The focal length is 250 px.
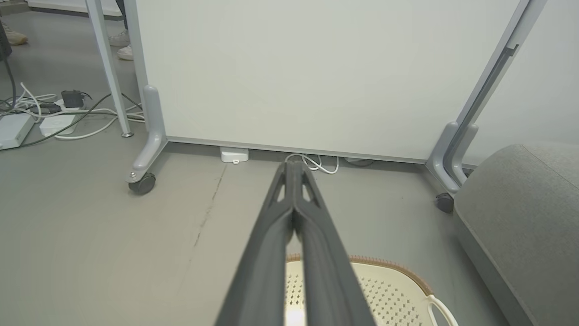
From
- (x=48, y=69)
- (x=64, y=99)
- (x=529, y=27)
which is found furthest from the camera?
(x=48, y=69)

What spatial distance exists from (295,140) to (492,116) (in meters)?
0.661

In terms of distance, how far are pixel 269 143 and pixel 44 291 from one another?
61.5 cm

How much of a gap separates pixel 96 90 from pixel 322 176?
1114 mm

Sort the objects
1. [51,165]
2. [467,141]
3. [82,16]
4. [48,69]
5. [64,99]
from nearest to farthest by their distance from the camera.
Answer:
1. [51,165]
2. [467,141]
3. [64,99]
4. [48,69]
5. [82,16]

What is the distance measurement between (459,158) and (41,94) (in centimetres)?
175.3

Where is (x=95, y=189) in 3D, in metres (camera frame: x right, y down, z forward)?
(-0.531, 0.072, 0.684)

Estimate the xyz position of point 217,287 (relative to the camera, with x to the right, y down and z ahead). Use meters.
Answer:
(-0.148, 0.258, 0.521)

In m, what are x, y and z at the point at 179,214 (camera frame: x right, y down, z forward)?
(-0.282, 0.134, 0.653)

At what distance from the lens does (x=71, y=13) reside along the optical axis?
7.230ft

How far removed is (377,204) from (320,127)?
0.305 meters

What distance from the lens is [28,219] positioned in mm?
583

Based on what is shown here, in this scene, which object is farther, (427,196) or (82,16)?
(82,16)

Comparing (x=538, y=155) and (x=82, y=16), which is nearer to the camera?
(x=538, y=155)

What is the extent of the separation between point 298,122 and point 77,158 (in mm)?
695

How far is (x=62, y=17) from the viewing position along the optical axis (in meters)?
2.135

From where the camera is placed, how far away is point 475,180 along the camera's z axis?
576 mm

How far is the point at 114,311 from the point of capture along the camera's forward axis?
1.515 feet

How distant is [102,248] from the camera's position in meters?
0.555

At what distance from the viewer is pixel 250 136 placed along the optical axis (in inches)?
31.26

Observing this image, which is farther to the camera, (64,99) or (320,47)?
(64,99)

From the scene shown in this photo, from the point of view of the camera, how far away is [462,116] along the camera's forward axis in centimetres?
76.6

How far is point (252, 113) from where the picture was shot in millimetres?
745
